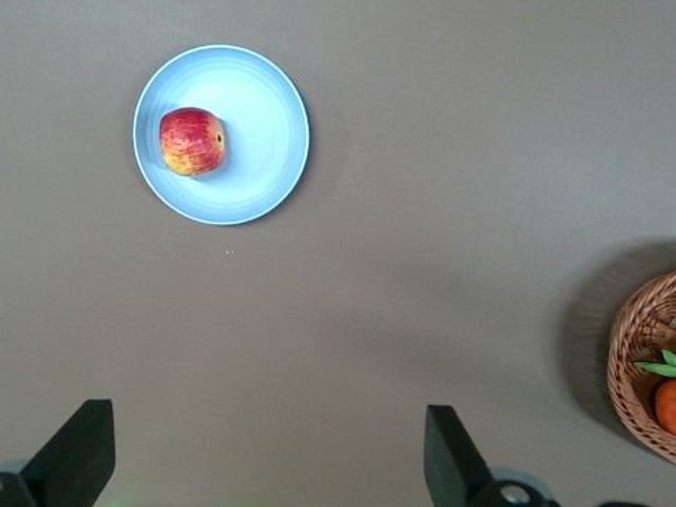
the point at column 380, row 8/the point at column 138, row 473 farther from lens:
point at column 138, row 473
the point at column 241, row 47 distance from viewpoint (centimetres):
58.9
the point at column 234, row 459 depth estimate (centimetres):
69.1
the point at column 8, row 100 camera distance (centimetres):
59.4
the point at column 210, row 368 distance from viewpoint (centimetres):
66.5
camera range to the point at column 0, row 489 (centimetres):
10.3
